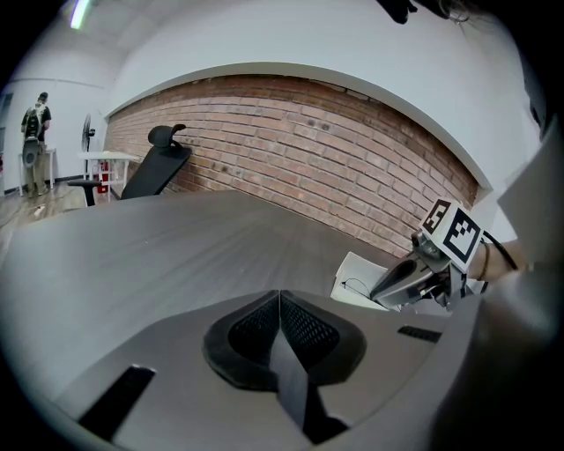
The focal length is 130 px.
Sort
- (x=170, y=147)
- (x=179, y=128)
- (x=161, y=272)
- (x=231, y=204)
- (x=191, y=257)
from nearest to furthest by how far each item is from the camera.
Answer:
(x=161, y=272), (x=191, y=257), (x=231, y=204), (x=179, y=128), (x=170, y=147)

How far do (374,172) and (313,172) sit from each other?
298 millimetres

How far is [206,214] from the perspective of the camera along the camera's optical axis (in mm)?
310

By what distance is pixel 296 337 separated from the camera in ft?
0.266

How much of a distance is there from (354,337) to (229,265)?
177 millimetres

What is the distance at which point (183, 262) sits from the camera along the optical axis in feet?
0.507

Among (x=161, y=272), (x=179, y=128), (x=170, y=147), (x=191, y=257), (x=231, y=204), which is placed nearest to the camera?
(x=161, y=272)

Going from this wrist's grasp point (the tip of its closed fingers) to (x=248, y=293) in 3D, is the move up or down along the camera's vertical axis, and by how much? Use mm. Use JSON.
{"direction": "down", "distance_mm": 30}

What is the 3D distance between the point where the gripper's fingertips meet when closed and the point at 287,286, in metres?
0.085

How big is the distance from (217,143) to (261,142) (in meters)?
0.291

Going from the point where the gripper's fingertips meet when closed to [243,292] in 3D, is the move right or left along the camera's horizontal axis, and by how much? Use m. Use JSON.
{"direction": "left", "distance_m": 0.053}

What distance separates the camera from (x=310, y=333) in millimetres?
70

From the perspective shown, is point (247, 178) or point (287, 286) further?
point (247, 178)

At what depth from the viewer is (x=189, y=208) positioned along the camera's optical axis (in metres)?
0.308

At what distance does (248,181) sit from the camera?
693 millimetres

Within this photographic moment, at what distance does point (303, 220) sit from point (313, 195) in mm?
145

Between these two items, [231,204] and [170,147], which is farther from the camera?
[170,147]

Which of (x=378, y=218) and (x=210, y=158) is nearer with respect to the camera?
(x=378, y=218)

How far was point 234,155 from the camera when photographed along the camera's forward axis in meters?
0.671

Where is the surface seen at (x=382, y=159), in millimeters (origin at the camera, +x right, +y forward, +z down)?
(486, 497, -318)

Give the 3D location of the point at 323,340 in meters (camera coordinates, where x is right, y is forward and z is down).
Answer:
(0.025, 0.061, 0.065)

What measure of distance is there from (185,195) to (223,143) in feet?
1.613

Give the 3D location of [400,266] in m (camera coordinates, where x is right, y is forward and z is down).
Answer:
(0.216, 0.185, 0.071)

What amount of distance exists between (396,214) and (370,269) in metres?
0.537

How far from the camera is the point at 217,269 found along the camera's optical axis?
0.562 feet

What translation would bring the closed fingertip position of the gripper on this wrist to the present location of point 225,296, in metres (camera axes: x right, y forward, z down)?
(-0.071, 0.028, 0.027)

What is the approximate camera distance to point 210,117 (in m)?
0.644
